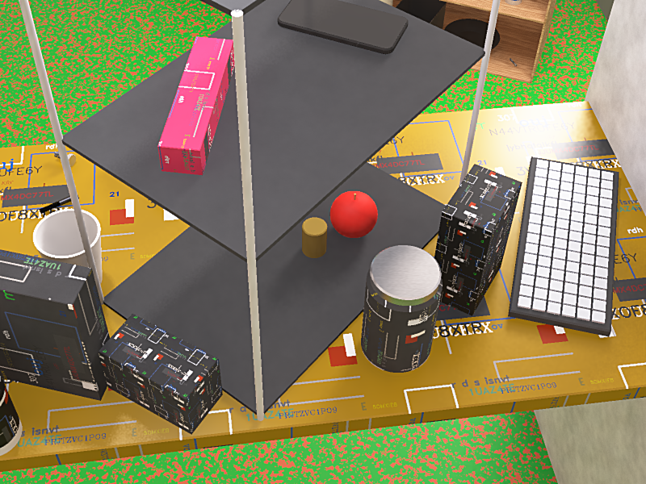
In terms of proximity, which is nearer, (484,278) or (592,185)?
(484,278)

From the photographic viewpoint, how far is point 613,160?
1.423 m

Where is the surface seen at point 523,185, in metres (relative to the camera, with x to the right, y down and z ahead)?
(0.296, -0.083, 1.384)

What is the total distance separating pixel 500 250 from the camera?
121.4 cm

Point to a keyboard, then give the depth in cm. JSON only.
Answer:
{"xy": [567, 247], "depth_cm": 128.8}

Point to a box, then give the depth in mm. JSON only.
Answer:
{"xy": [197, 106], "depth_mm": 992}

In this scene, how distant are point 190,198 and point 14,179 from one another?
1.723 ft

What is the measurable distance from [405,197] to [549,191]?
0.680 feet

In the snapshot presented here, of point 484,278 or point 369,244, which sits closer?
point 484,278

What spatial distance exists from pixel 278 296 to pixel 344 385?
0.157m

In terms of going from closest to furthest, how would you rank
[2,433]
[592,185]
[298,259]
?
1. [2,433]
2. [298,259]
3. [592,185]

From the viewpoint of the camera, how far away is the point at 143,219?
1.325m

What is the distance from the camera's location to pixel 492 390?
3.771 feet

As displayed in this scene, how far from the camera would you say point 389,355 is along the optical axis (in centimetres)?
113.1

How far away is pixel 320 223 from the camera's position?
1.254m

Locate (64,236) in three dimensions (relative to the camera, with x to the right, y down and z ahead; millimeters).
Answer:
(-339, -7, 1228)

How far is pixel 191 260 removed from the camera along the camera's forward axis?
1269mm

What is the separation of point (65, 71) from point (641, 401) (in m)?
1.857

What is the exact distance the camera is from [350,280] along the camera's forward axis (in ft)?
4.109
